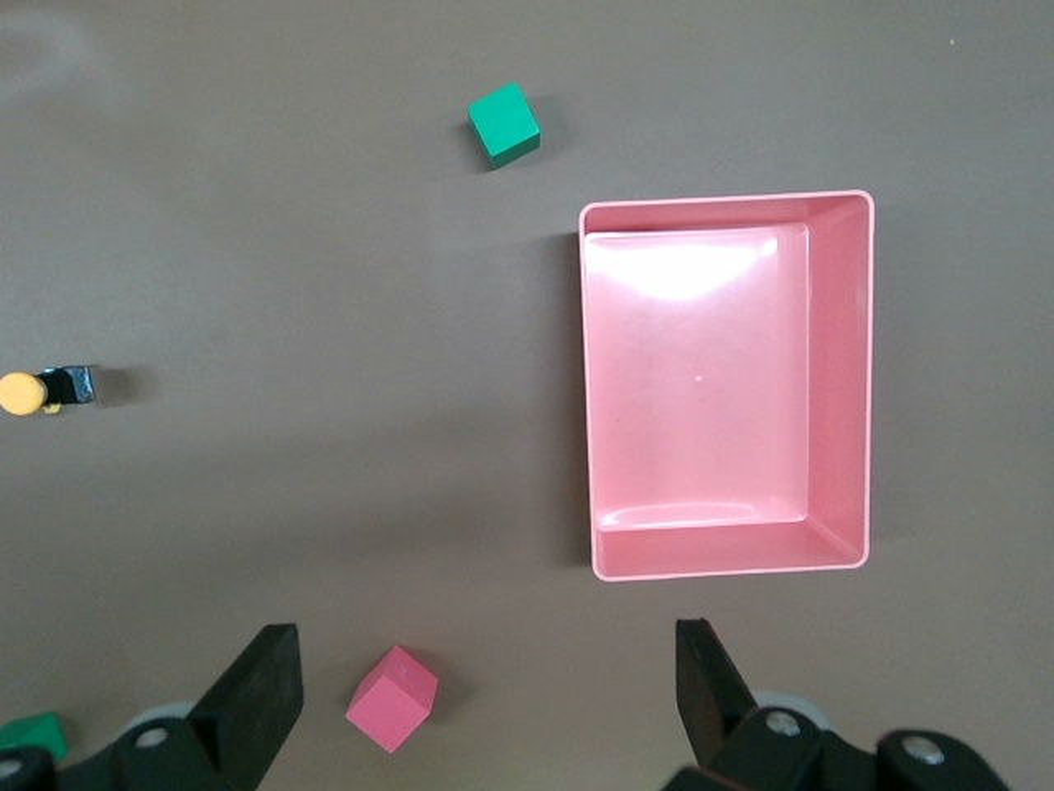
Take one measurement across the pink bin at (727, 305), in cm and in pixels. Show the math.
Actual size ≈ 25.3 cm
Opposite edges: (586, 392), (871, 380)
Apparent size = sqrt((871 - 586)^2 + (392 - 380)^2) = 285 px
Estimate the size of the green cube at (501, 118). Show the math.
Actual size ≈ 5.8 cm
Opposite edges: (489, 93), (520, 155)
Apparent size = sqrt((520 - 489)^2 + (155 - 93)^2) = 69 px
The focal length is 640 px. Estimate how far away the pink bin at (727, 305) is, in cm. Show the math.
Depth = focal length * actual size / apparent size = 640 * 25.3 / 285 = 56.8 cm
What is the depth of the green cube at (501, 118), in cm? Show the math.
Depth = focal length * actual size / apparent size = 640 * 5.8 / 69 = 53.8 cm
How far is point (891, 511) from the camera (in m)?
0.648
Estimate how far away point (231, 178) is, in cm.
60.3
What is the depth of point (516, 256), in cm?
61.4
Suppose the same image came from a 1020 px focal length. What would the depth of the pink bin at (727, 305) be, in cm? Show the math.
Depth = focal length * actual size / apparent size = 1020 * 25.3 / 285 = 90.5 cm
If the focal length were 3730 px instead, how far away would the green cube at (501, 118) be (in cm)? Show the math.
Depth = focal length * actual size / apparent size = 3730 * 5.8 / 69 = 313.5 cm
